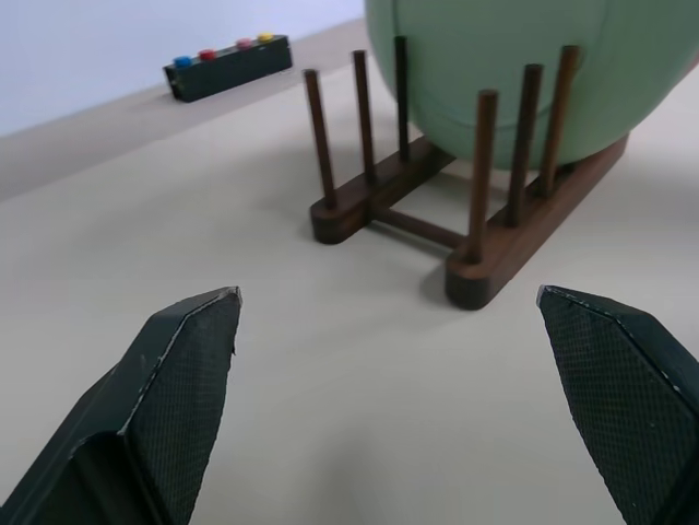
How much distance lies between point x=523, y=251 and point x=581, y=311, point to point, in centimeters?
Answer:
Roughly 13.9 centimeters.
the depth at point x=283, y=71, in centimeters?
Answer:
Roughly 60.1 centimeters.
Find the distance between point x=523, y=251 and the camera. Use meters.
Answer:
Roughly 0.218 meters.
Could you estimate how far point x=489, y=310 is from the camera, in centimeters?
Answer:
Roughly 20.4 centimeters.
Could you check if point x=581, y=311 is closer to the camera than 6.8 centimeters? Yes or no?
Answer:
No.
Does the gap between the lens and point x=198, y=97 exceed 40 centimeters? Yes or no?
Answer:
Yes.
